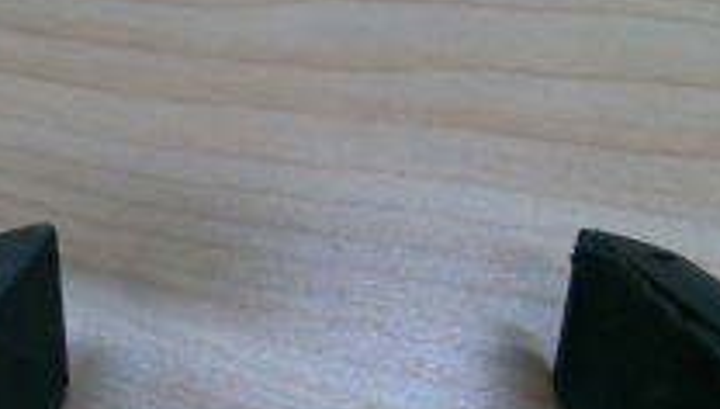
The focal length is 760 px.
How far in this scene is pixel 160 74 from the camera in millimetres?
129

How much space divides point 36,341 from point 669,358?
65 millimetres

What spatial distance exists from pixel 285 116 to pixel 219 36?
0.021 metres

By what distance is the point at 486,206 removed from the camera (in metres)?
0.124

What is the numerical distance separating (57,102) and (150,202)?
27 millimetres

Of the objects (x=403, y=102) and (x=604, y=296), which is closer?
(x=604, y=296)

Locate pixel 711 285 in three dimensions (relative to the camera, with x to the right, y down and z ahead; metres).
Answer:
(0.035, 0.008, 0.081)

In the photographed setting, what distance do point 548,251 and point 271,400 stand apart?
0.161ft

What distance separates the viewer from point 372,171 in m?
0.124

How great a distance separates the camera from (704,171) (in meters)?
0.133

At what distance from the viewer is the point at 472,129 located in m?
0.132

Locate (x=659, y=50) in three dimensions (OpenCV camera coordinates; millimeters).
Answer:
(53, -28, 147)

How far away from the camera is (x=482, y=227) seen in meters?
0.122

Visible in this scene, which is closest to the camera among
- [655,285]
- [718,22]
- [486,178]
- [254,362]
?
[655,285]

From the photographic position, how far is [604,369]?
8.6cm

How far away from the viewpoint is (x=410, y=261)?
11.7cm

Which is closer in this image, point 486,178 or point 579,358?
point 579,358

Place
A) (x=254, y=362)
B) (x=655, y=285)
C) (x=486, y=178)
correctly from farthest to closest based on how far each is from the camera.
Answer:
(x=486, y=178) → (x=254, y=362) → (x=655, y=285)

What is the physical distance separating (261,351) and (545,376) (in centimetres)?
4.0

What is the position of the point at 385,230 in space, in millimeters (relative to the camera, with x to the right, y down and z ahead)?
(4, 4, 119)

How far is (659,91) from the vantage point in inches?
5.57

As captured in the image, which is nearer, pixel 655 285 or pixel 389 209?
pixel 655 285

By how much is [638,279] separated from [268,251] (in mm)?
53
